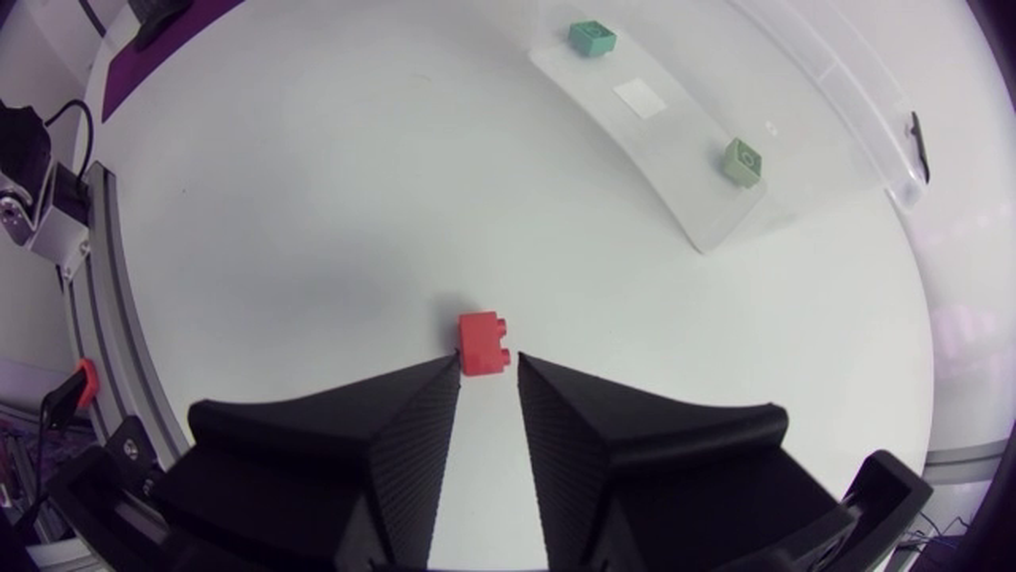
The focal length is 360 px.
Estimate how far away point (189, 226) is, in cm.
21.1
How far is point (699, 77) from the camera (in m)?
0.302
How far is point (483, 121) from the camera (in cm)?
25.4
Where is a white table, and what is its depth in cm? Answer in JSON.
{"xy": [319, 208], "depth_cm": 22.4}
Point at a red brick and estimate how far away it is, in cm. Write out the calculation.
Location: (484, 340)
Opposite edges: (478, 312), (487, 375)
Apparent span = √((487 - 478)² + (375 - 312)²) = 64 px
True span ≈ 3.2 cm
Distance from the camera = focal length · true span / apparent span = 360 · 3.2 / 64 = 18.0 cm
